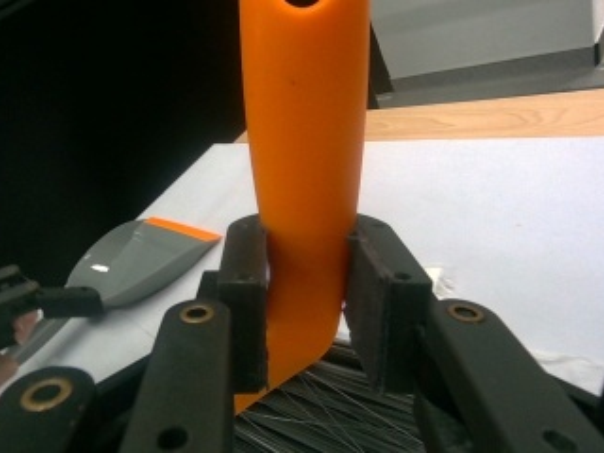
**From the camera, how far is the orange handle @ <304, 114>? (in centimeters)**
Approx. 7.9 centimeters

**Tell me how far into the scene the surface at <172, 33> sits, measured from the camera. (in centimeters)**
Approx. 99.4 centimeters

**Estimate how far from the lens the surface at <6, 242> is. (in centimeters)**
Approx. 78.9 centimeters

**Estimate the distance that separates the orange handle @ <304, 114> and the surface at <14, 282>. (in centimeters)**
Approx. 27.7 centimeters

**Quick one: depth of the surface at <119, 76>? (in centimeters)**
Approx. 90.8 centimeters

